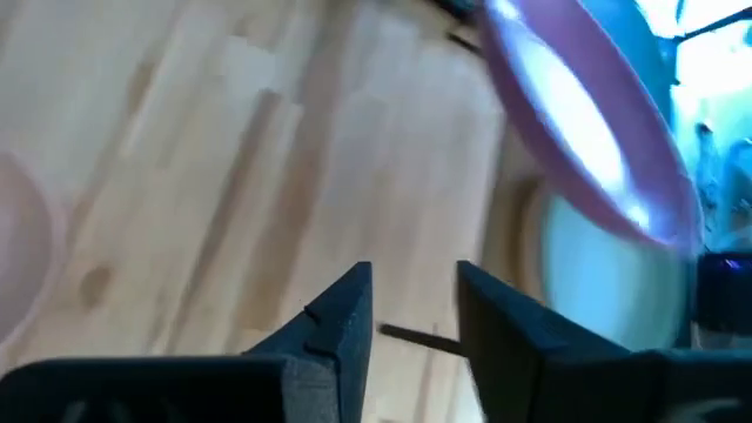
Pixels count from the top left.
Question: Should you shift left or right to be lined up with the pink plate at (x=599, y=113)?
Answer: Right.

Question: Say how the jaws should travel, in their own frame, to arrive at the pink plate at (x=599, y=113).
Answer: 14.4 cm right; 2.7 cm up; 18.2 cm forward.

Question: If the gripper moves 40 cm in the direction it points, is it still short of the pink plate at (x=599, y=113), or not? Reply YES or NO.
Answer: NO.

